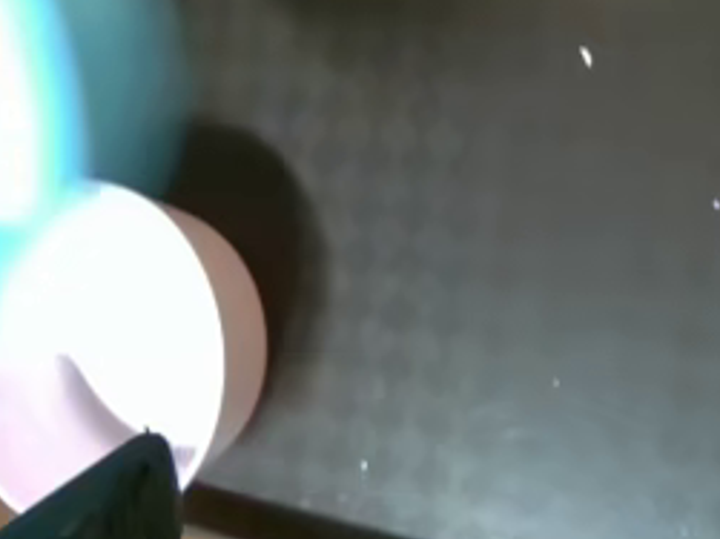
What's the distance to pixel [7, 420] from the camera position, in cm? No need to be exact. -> The depth is 36 centimeters.
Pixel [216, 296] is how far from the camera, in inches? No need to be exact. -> Its depth is about 12 inches.
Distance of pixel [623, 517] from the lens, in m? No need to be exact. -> Approximately 0.30 meters.
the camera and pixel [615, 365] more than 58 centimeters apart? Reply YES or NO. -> NO
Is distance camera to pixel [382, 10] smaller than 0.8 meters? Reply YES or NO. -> YES
